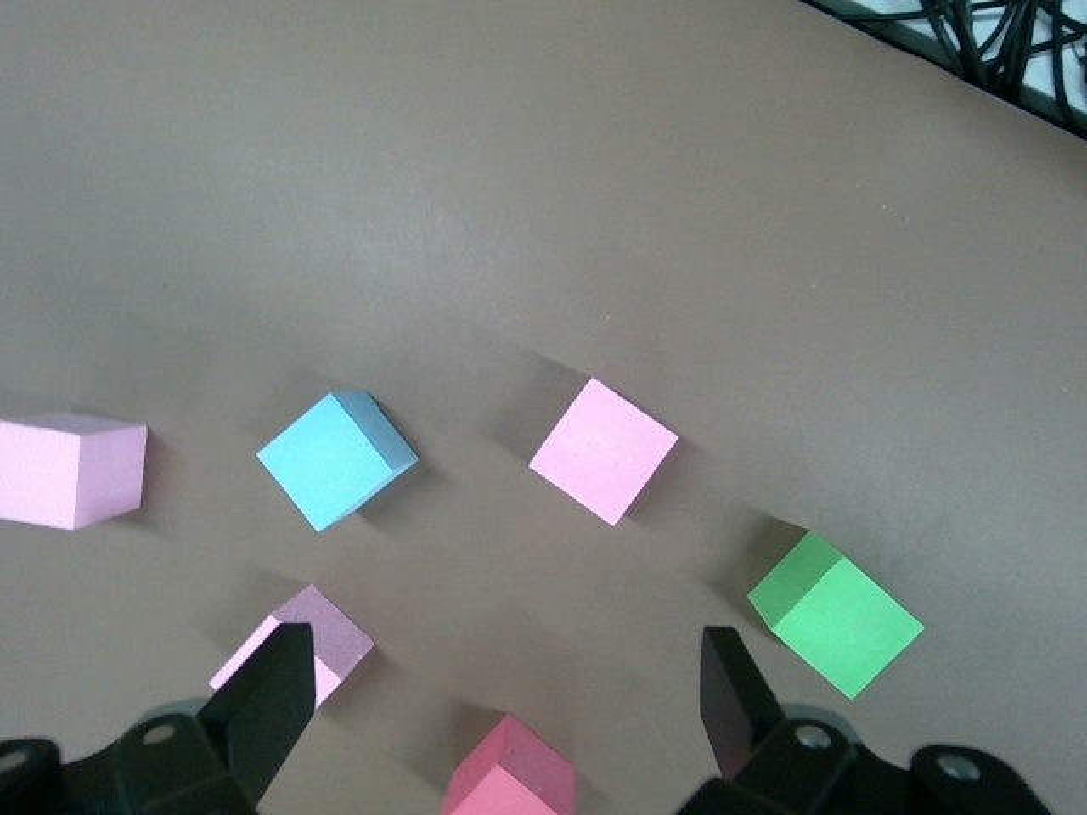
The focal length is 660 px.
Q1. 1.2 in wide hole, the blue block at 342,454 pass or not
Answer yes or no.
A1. no

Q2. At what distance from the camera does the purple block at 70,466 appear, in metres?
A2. 0.397 m

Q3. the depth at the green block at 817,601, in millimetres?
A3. 373 mm

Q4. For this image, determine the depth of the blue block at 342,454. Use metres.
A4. 0.383 m

